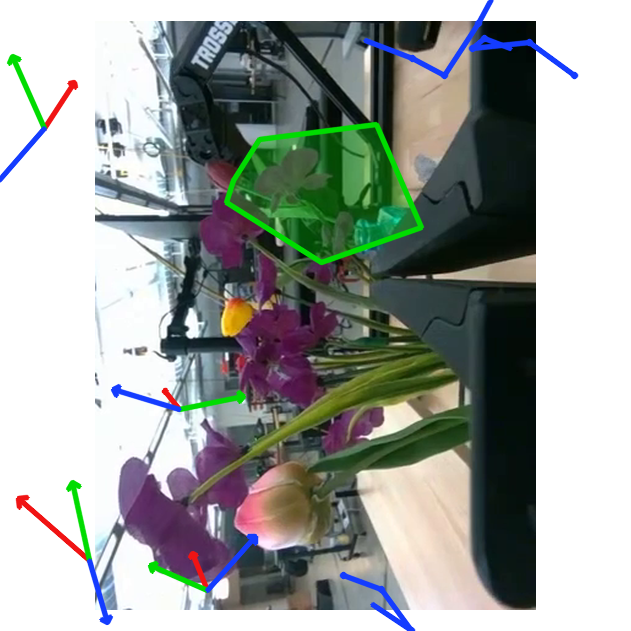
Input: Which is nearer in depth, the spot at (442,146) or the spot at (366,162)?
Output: the spot at (442,146)
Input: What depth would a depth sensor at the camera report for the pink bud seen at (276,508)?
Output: 177 mm
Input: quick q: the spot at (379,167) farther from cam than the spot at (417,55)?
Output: yep
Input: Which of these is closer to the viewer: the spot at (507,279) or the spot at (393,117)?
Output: the spot at (507,279)
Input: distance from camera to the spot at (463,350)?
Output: 60 mm
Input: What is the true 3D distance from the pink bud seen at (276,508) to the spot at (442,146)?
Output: 517 mm
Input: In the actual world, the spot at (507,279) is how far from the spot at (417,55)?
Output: 395 mm
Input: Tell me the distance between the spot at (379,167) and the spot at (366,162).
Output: 78 mm
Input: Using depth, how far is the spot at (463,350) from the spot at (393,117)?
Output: 739 mm
